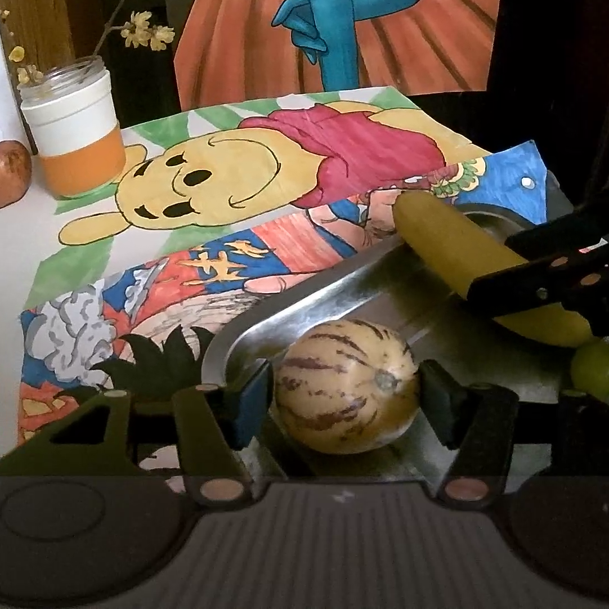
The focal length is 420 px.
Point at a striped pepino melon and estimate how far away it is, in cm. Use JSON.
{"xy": [348, 381], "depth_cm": 12.0}
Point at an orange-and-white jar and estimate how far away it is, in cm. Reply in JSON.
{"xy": [70, 112], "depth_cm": 26.2}
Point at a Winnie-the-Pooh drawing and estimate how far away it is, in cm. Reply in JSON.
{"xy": [326, 152], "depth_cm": 35.2}
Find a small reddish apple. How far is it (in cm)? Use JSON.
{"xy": [1, 175], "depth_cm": 27.9}
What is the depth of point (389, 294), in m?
0.216
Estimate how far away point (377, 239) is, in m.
0.241
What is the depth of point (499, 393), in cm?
9.5
